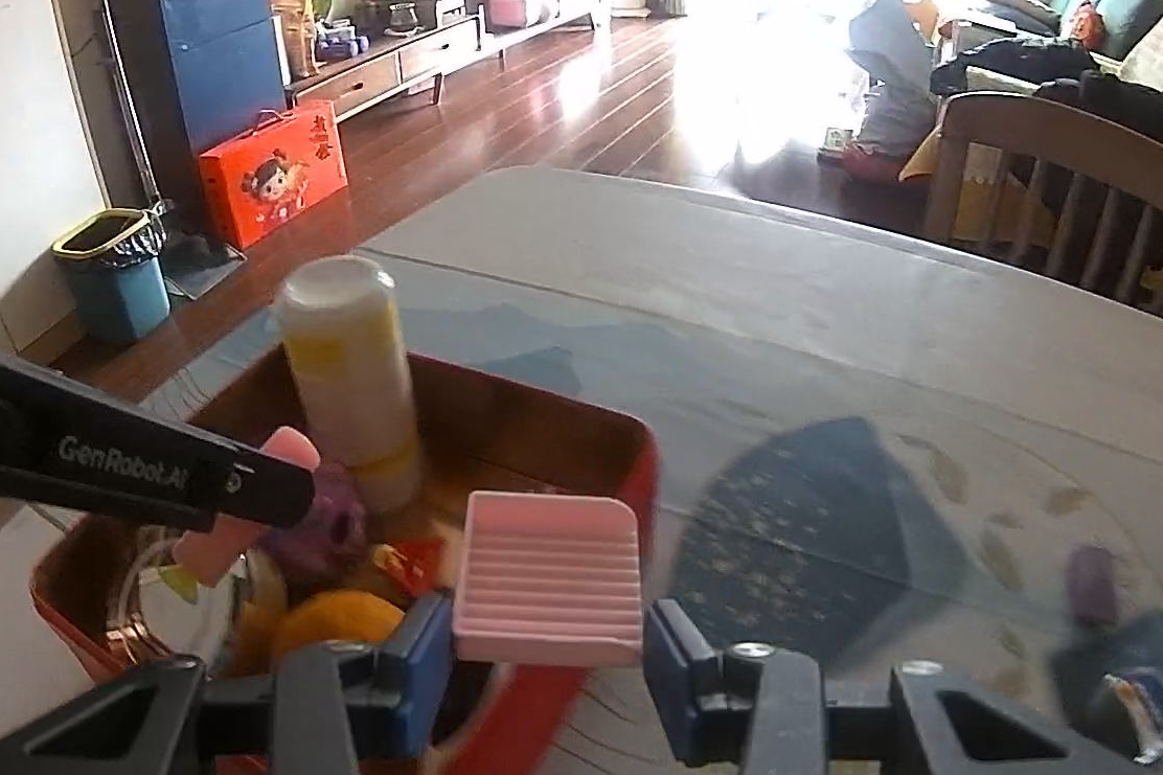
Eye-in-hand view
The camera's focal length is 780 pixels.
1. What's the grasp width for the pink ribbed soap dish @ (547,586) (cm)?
3.6 cm wide.
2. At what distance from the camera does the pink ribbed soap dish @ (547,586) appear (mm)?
Roughly 153 mm from the viewpoint.
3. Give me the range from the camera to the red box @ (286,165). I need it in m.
2.186 m from the camera.
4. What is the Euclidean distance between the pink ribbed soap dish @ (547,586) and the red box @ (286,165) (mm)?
2351 mm
